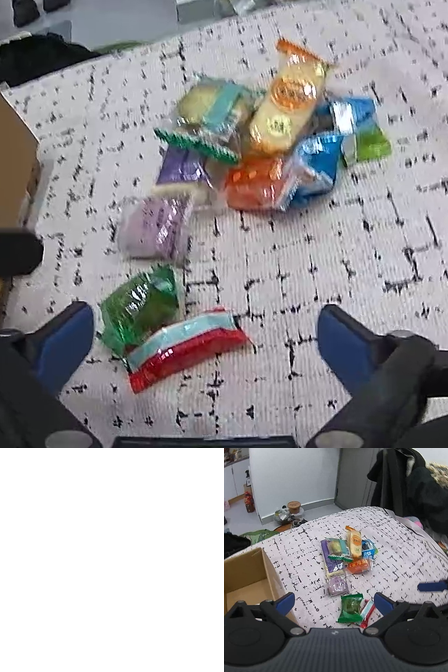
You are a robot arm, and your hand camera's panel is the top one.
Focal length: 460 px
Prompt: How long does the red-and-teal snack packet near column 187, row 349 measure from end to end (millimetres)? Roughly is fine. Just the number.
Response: 68

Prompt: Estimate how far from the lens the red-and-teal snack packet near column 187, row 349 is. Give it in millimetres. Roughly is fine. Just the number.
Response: 246

